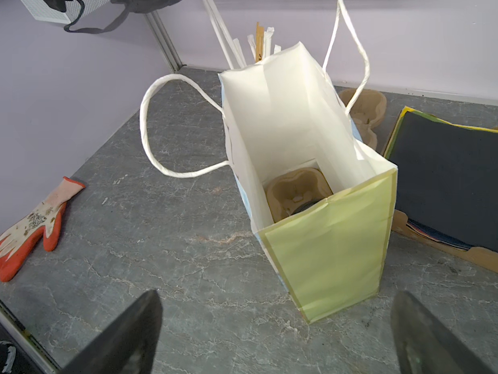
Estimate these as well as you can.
Which side should I shove the paper bag at [327, 254] from, left or right, so it slides out of the frame across the closer side edge?
left
Assuming x increases rightward, does the paper bag at [327, 254] have a larger x-coordinate than the image's centre pixel?
yes
If the gripper swept sideways toward the pulp cup carrier at [296, 191], which of its sides, right or left, would the gripper reach last, as seen from the camera?
right
